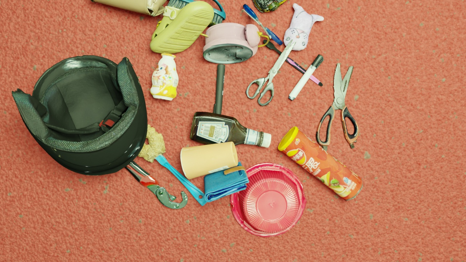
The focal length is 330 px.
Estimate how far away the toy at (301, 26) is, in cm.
82.2
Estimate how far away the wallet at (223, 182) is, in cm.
78.1
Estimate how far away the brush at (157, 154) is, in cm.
82.6
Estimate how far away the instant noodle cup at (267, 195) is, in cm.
82.4
